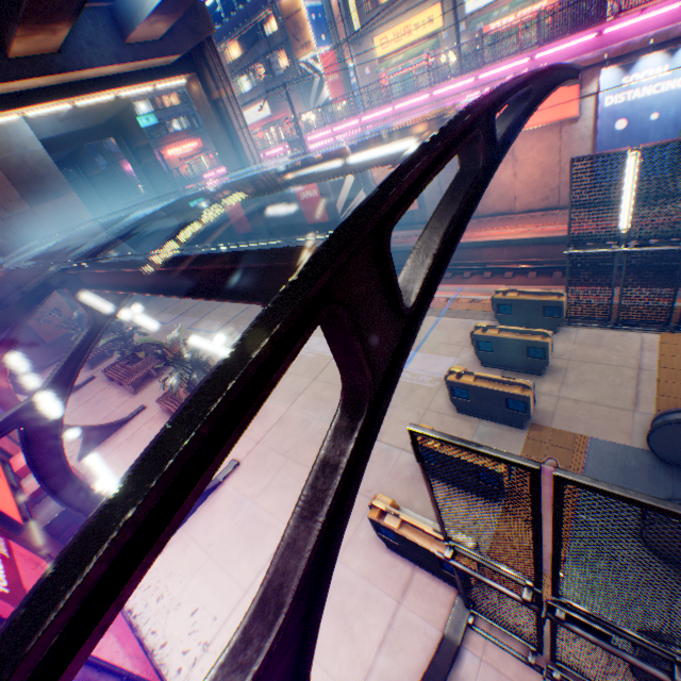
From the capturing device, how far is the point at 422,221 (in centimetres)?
2202

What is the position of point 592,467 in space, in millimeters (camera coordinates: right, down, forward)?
(5295, 2675, 7164)

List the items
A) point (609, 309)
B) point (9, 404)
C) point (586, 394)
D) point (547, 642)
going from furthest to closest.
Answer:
point (9, 404)
point (609, 309)
point (586, 394)
point (547, 642)

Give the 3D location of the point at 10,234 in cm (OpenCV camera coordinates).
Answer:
(-2173, -696, 2239)

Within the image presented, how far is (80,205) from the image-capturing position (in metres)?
25.0

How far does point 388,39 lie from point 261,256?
32.8 meters

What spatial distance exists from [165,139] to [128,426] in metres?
50.7

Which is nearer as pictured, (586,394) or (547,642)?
(547,642)

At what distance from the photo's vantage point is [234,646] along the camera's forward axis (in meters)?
2.19

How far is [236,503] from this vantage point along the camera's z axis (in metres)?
9.34

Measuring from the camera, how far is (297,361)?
14117 mm

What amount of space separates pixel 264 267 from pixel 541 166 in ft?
62.6

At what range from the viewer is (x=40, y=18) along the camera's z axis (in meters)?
12.7

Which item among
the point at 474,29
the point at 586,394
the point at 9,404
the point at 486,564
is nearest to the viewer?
the point at 486,564

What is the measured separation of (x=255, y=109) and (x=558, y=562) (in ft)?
161

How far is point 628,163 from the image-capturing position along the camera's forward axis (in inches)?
309

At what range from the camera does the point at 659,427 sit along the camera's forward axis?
6.43m

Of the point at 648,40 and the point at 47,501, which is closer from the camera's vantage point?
the point at 47,501

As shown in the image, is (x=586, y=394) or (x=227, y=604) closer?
(x=227, y=604)

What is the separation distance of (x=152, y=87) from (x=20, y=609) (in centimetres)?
2724

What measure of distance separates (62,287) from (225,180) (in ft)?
15.2

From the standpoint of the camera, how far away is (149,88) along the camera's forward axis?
20.5 m

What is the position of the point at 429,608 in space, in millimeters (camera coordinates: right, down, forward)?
(1605, 4835, 6152)
